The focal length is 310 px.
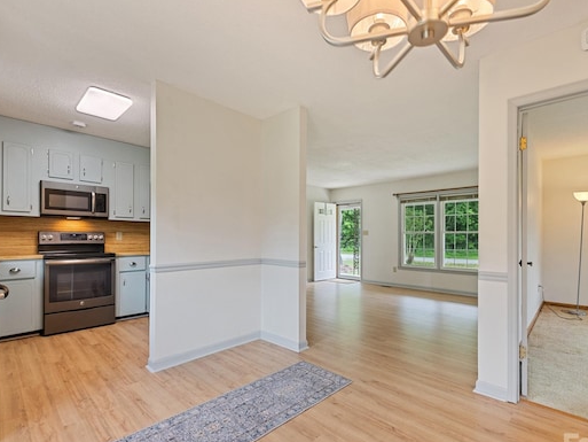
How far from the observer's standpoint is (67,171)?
13.1 feet

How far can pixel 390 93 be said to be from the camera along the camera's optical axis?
108 inches

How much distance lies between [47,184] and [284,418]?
3.83 metres

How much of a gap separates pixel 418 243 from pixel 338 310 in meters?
2.86

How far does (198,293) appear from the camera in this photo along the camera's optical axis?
2929 millimetres

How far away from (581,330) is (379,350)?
2682mm

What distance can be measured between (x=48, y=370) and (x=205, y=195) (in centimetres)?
195

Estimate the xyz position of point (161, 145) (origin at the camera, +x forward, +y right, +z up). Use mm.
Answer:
(2726, -1126, 646)

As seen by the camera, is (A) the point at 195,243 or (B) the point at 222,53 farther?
(A) the point at 195,243

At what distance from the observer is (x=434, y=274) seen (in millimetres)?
6088

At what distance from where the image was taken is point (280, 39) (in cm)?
205

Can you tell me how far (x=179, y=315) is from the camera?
9.19ft

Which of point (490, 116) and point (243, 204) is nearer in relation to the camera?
point (490, 116)

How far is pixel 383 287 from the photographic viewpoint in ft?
21.7

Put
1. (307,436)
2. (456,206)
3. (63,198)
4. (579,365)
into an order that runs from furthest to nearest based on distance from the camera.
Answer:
(456,206) → (63,198) → (579,365) → (307,436)

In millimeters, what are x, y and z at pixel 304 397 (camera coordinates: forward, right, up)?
(2125, 83, -1241)

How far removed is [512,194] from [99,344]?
402 centimetres

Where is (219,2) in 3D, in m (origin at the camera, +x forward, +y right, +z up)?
(1.77, -0.41, 1.22)

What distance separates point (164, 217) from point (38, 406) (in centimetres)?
151

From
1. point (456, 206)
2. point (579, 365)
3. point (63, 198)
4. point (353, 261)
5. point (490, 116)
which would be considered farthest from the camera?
point (353, 261)

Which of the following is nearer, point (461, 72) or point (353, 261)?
point (461, 72)

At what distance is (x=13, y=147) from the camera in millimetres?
3643

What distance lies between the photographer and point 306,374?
97.1 inches
